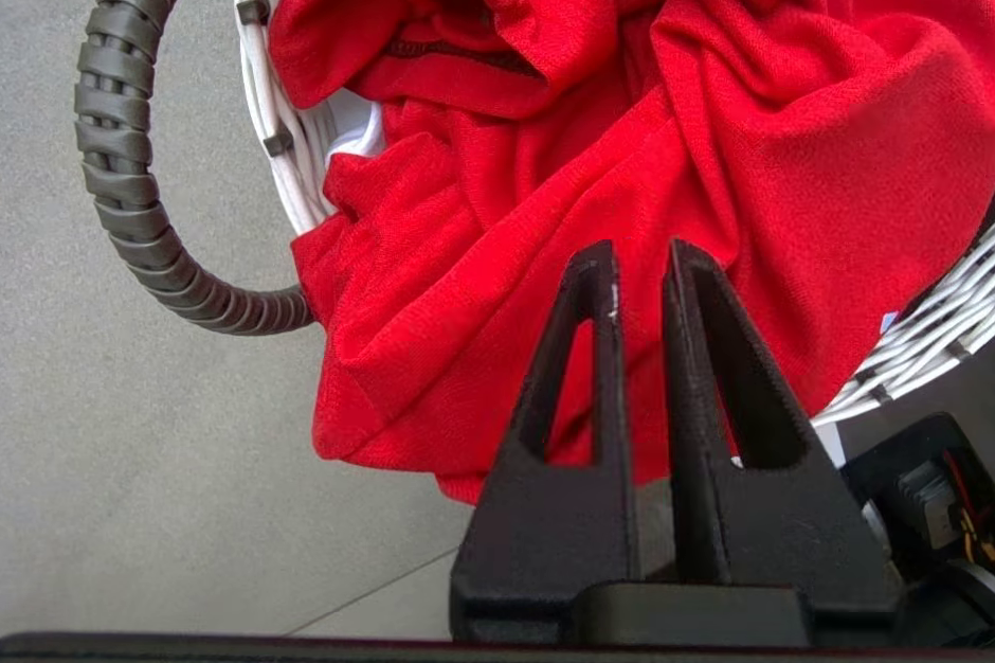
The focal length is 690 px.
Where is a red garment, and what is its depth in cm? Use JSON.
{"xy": [711, 73], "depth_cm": 16.3}
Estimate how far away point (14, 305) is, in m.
0.54
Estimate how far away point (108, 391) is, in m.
0.59
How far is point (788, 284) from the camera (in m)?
0.16
